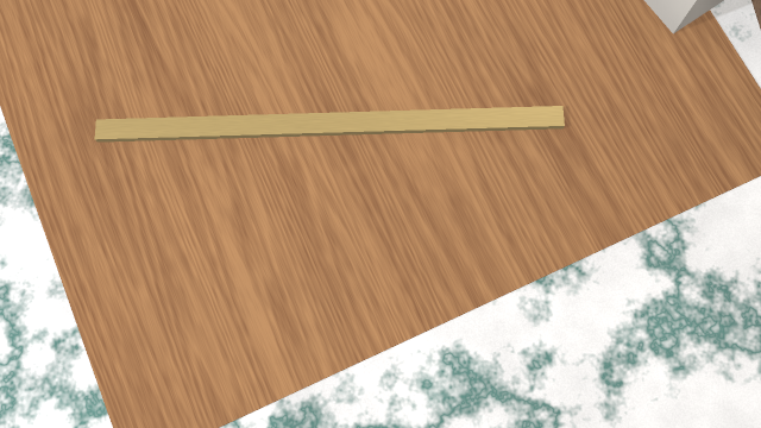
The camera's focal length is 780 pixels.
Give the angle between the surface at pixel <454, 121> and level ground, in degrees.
0
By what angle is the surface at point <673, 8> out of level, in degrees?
90
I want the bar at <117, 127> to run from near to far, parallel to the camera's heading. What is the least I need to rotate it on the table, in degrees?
87
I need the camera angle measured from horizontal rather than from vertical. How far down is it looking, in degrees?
75
